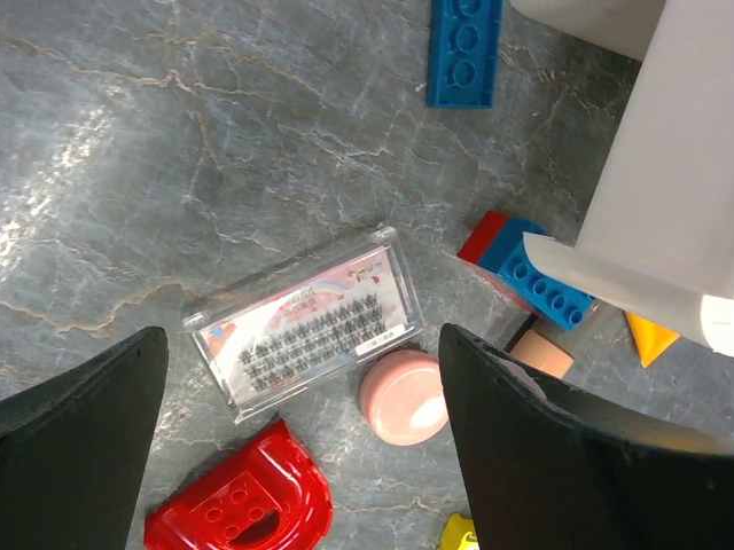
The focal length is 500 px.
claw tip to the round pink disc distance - 0.148 m
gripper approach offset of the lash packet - 0.065 m
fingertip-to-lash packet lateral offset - Left by 0.006 m
